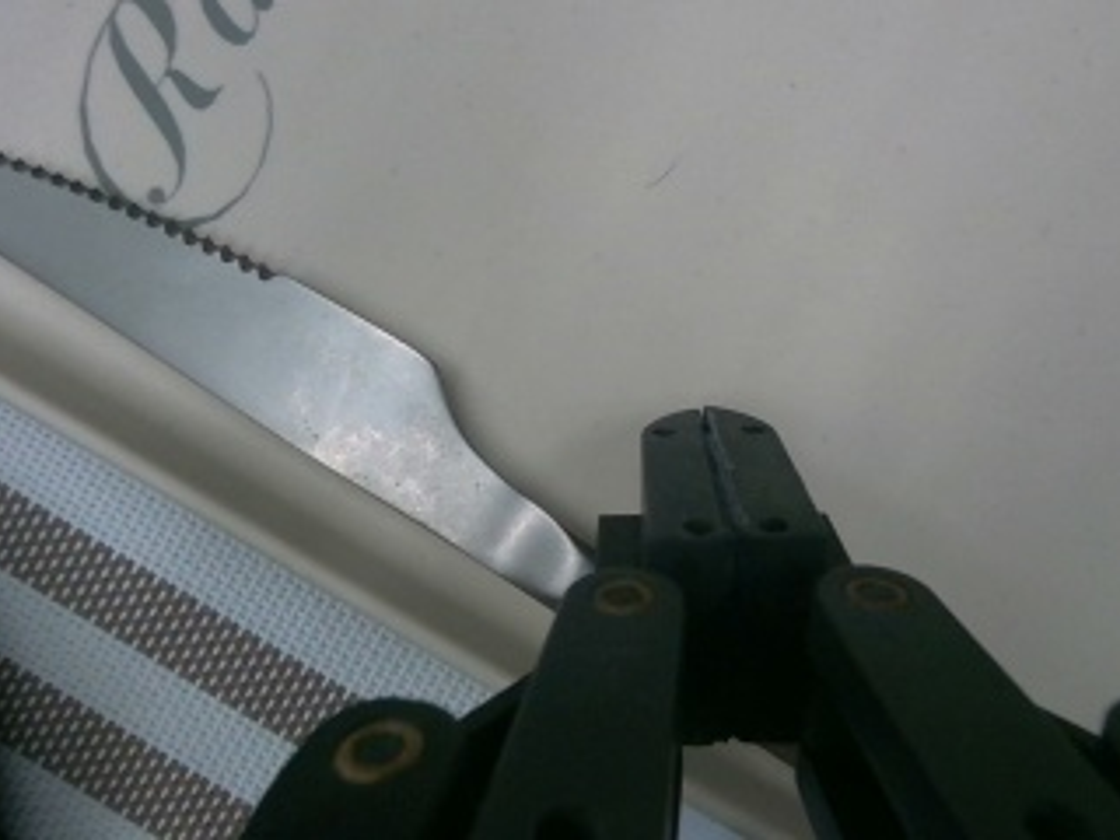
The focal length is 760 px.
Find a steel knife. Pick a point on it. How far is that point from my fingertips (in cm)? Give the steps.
Where the fingertips would meet: pixel (704, 471), depth: about 11.4 cm
Steel knife: pixel (320, 393), depth: about 11.3 cm
Ahead = object depth - fingertip depth = 11.3 - 11.4 = -0.1 cm
Right of the fingertips: about -5.7 cm
Down from the fingertips: about -1.1 cm
Total distance = sqrt(ahead^2 + right^2 + down^2) = sqrt((-0.1)^2 + (-5.7)^2 + (-1.1)^2) = 5.8 cm
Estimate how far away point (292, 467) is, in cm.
11.2
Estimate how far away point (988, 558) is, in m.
0.113
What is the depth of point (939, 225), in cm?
11.4
